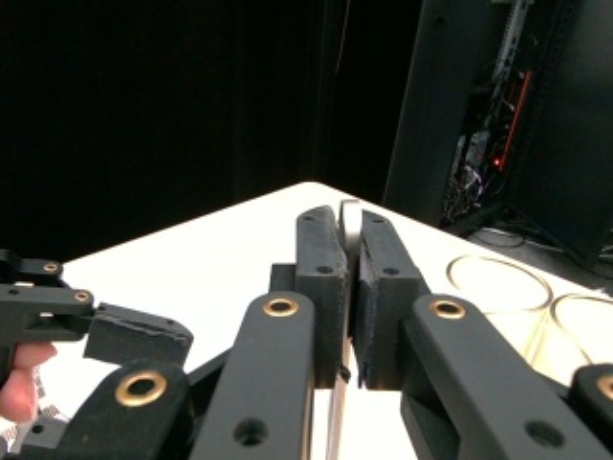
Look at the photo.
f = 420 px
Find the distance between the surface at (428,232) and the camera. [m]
about 0.547 metres
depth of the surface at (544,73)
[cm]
about 167.9 centimetres
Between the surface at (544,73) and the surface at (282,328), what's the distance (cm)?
about 198.9 centimetres
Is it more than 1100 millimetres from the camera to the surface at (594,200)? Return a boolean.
true
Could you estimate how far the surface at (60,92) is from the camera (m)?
about 1.025 metres
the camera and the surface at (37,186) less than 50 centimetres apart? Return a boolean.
false
